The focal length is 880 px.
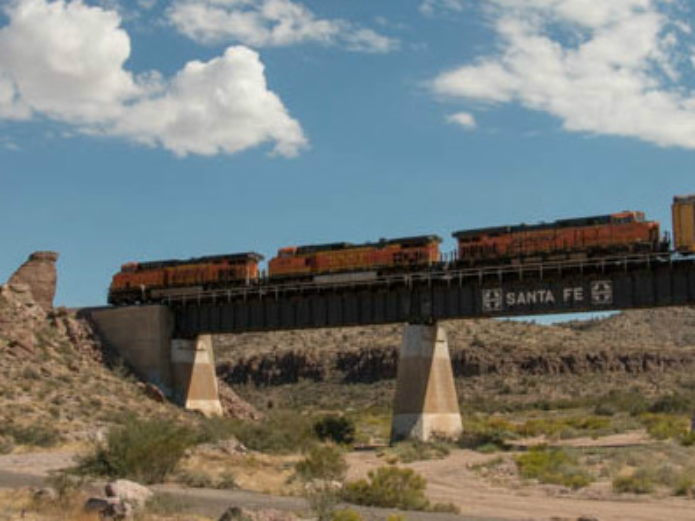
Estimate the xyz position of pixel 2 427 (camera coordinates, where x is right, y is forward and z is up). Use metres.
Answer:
(-15.12, 39.39, -7.34)

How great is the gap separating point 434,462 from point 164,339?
84.5 ft

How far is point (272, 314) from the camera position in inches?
2260

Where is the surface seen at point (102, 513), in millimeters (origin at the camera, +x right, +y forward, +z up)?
(-4699, 17079, -4865)

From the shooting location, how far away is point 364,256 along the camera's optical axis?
184ft

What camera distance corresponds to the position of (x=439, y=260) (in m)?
54.8

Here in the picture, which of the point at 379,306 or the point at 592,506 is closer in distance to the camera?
the point at 592,506

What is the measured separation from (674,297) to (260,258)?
94.6 ft

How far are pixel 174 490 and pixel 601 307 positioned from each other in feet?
93.1

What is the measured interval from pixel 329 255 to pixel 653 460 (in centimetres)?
2931

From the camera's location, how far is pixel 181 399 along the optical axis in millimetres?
59293

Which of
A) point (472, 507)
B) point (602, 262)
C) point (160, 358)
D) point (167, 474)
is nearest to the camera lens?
point (472, 507)

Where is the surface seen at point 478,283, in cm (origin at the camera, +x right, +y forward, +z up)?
(753, 5018, -131)

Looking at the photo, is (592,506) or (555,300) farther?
(555,300)

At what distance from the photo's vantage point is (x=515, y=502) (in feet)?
82.9

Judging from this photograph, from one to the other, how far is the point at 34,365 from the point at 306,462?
2649 cm

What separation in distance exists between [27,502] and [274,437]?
86.1ft

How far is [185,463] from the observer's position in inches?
1254

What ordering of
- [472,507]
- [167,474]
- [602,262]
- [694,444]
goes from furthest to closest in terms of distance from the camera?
[602,262]
[694,444]
[167,474]
[472,507]

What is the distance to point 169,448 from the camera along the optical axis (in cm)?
2783

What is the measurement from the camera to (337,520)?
14.8 metres

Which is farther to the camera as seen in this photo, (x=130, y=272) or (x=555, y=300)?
(x=130, y=272)

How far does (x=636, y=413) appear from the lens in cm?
7088
